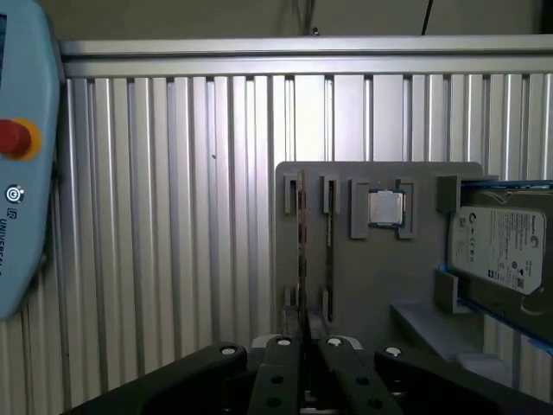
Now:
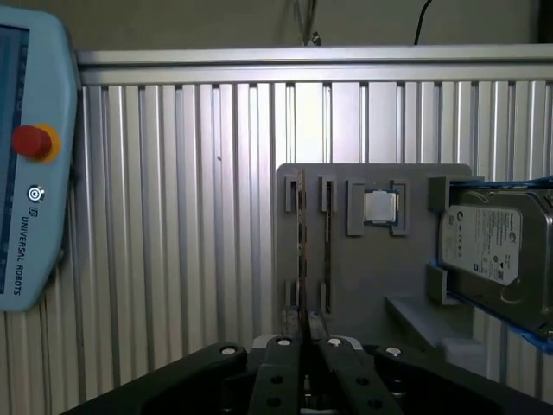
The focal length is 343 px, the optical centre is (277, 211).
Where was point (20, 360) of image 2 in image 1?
[0, 371]
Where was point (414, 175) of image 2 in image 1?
[422, 174]
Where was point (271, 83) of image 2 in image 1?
[269, 76]
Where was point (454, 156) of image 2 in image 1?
[464, 153]
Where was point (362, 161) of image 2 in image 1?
[366, 159]
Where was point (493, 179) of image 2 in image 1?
[506, 178]
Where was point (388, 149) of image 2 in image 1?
[394, 146]
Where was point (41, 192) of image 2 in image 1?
[21, 192]
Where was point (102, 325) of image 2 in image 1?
[88, 334]
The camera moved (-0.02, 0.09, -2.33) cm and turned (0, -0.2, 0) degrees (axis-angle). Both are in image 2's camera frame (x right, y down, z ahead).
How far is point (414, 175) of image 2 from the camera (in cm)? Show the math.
Match in image 1: (422, 174)
Lens distortion: small
With the camera's turn undone = (422, 174) rotated by (0, 0.2, 0) degrees = (423, 174)
Shift in x = 423 - 414 = 9 px, too small to triangulate
Depth ≈ 35.8 cm
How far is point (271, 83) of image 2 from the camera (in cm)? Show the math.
Match in image 1: (269, 76)
Lens distortion: small
With the camera's turn undone = (269, 76) rotated by (0, 0.2, 0) degrees = (270, 76)
Shift in y = 76 - 83 = -7 px, too small to triangulate
Depth ≈ 36.2 cm
